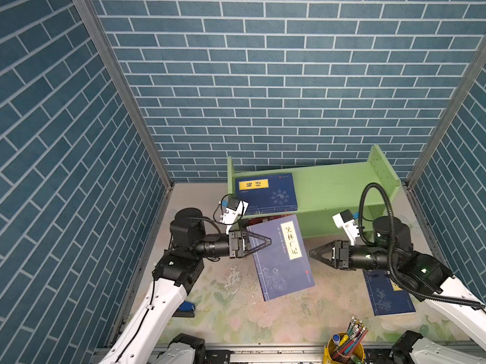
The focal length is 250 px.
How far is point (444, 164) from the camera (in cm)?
103.7
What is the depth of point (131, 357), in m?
0.409
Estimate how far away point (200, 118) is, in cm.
101.8
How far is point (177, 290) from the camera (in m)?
0.497
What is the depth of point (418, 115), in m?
1.016
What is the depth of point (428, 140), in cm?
109.9
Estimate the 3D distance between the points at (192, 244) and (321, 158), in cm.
79.1
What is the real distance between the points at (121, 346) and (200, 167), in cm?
90.7
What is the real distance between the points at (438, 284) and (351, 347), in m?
0.319
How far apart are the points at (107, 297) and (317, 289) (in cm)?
70.8
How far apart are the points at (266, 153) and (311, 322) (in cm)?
71.4
